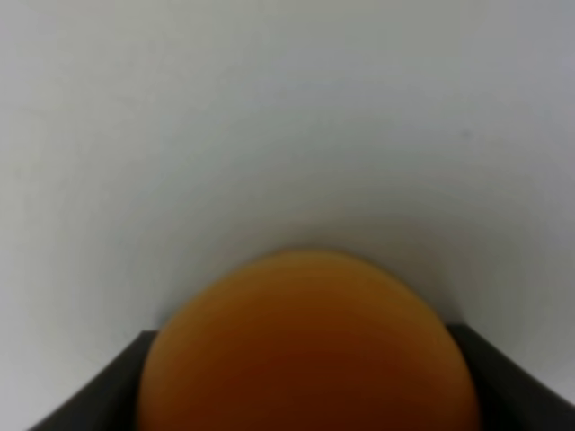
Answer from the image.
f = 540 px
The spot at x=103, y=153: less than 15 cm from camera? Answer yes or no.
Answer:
Yes.
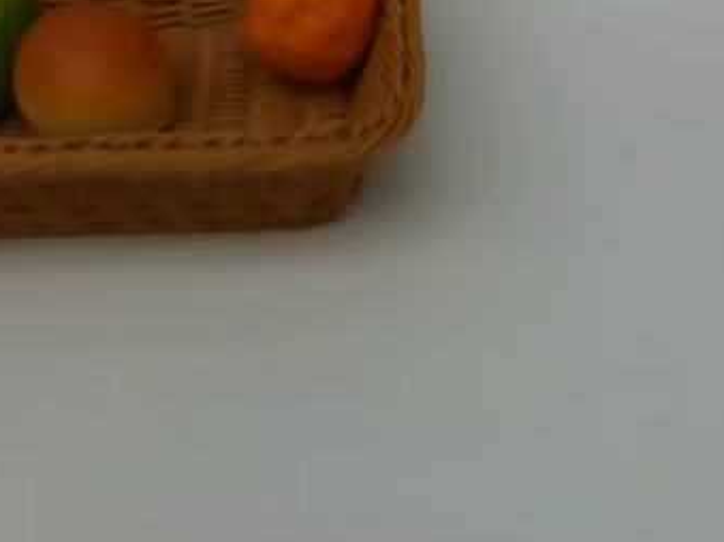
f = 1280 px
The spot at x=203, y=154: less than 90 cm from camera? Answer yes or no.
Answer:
Yes.
